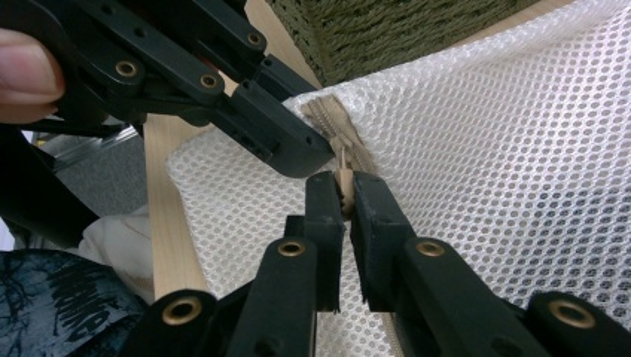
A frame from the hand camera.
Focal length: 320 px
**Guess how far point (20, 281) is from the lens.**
approx. 23.2 cm

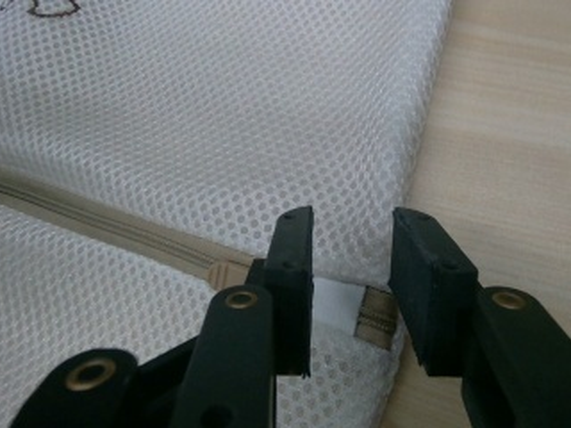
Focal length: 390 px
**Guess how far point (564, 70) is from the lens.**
approx. 13.8 cm

